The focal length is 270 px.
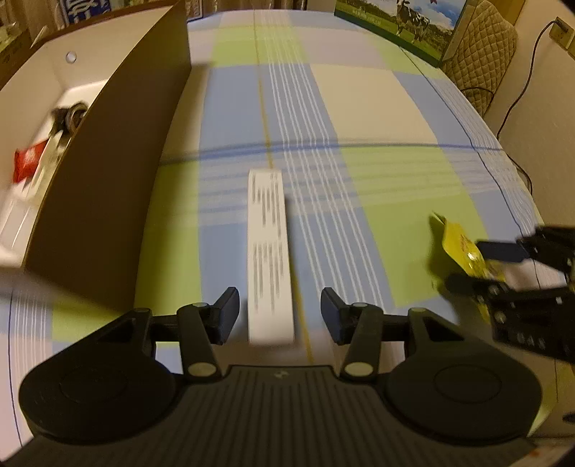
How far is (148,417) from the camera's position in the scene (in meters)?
0.041

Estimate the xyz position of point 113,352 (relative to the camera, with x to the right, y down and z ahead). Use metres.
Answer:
(-0.047, 0.035, 0.058)

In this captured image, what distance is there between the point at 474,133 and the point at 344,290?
1.119ft

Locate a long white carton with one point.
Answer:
(268, 251)

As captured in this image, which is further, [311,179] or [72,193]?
[311,179]

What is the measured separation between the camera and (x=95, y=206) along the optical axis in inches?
5.04

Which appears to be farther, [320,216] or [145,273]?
[320,216]

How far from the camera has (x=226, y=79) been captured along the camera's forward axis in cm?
31.0

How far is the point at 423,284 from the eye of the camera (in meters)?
0.204

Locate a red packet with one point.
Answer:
(28, 163)

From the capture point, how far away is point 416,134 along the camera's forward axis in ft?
0.963

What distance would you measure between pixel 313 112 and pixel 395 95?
14.6 centimetres

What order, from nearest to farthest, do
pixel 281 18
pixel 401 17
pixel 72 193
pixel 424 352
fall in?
1. pixel 424 352
2. pixel 72 193
3. pixel 401 17
4. pixel 281 18

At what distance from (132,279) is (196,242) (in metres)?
0.060

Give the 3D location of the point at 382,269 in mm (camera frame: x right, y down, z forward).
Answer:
(83, 35, 208)

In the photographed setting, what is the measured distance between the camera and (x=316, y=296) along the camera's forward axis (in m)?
0.195

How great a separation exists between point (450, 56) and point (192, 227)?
61.7 cm

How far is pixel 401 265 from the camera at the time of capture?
21.1 cm

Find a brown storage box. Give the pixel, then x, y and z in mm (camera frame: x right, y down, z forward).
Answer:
(107, 172), at (-109, -35, 140)

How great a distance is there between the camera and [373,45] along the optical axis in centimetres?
40.8
